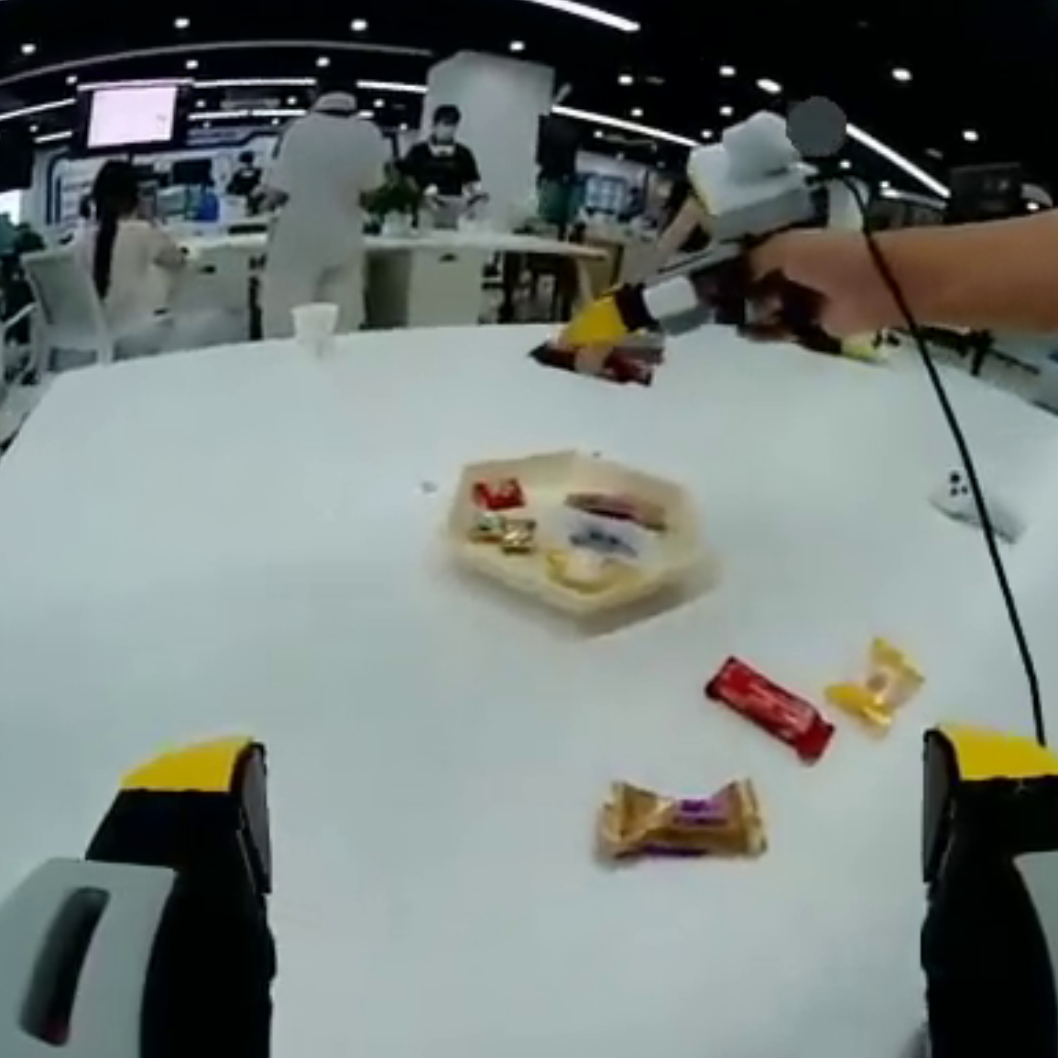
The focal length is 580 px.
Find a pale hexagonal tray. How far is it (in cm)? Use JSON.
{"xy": [575, 570], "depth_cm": 39.3}
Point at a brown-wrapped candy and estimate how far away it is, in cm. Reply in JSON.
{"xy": [677, 823], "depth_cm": 23.0}
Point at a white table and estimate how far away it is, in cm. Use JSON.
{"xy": [240, 597], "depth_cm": 34.5}
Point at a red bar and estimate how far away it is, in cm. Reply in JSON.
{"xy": [770, 707], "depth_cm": 31.4}
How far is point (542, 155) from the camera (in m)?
3.545
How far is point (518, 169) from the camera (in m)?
5.189
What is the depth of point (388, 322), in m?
2.831
